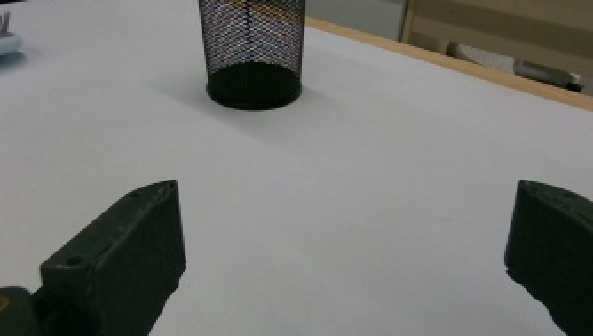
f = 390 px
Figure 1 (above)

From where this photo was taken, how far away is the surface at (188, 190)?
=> 23.4 centimeters
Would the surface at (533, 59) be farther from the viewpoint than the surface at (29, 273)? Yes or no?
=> yes
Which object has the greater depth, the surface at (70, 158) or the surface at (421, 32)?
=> the surface at (421, 32)
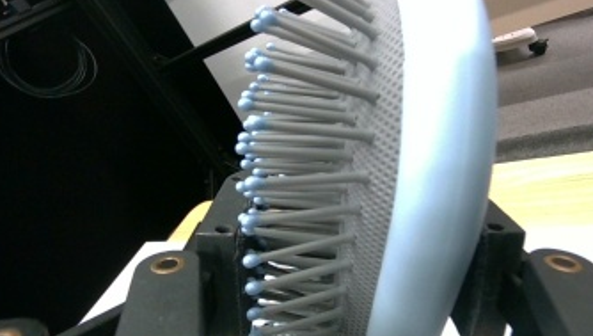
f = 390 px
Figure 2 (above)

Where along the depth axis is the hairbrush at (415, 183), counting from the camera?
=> 6.3 centimeters
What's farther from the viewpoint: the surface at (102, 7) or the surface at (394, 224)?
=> the surface at (102, 7)
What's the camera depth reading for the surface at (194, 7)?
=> 143.6 centimeters
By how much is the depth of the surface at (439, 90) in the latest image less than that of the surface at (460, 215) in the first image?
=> 16.3 centimeters
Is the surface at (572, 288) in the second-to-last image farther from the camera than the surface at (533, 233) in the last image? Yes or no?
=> no
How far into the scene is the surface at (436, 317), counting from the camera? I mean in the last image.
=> 6.8 centimeters
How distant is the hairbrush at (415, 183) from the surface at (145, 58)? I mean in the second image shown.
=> 139.5 centimeters
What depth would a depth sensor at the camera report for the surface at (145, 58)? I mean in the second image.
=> 130.3 centimeters
